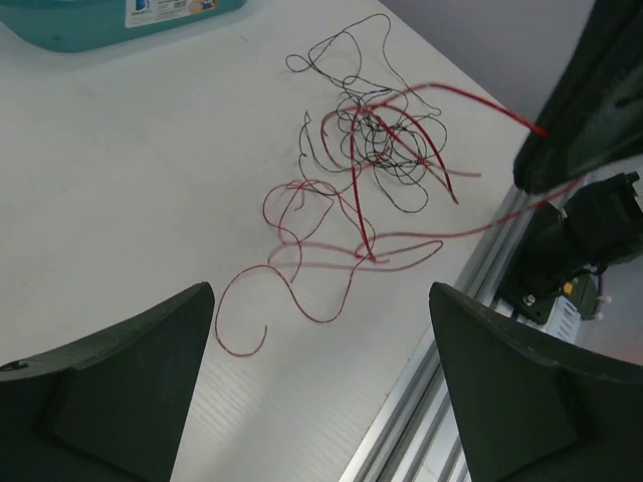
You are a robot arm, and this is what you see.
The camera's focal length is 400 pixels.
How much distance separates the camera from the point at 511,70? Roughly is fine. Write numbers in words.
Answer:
Sixty-nine centimetres
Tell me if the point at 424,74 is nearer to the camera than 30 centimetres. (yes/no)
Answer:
No
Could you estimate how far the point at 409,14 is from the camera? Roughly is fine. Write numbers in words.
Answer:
Seventy-two centimetres
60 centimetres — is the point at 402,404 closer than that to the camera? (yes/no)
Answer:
Yes
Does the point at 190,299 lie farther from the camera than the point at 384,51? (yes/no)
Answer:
No
